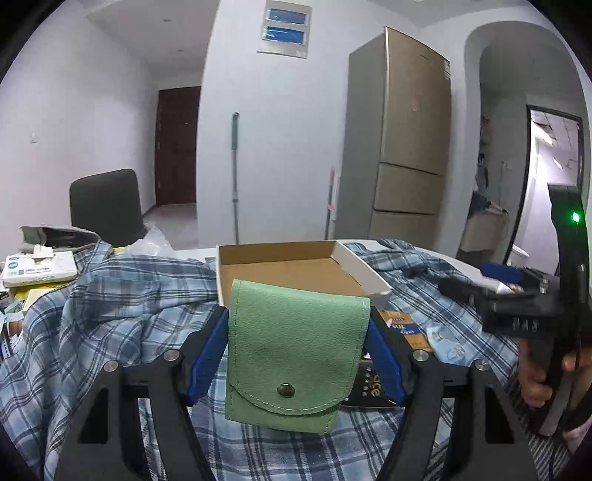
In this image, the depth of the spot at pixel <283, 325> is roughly ten centimetres.
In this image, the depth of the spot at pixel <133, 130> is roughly two hundred nineteen centimetres.
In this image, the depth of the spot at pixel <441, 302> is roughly thirty-five centimetres.
